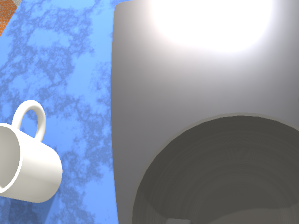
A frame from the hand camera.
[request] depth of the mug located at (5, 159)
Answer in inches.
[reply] The mug located at (5, 159) sits about 13.1 in away.
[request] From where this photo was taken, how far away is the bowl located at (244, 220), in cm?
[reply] The camera is 27.8 cm from the bowl located at (244, 220).
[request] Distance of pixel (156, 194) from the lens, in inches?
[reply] About 10.7 in from the camera.
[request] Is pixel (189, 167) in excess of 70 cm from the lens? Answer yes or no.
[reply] no
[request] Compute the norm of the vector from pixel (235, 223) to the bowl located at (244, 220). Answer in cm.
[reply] roughly 1.0 cm
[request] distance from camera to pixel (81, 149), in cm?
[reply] Around 34.9 cm.
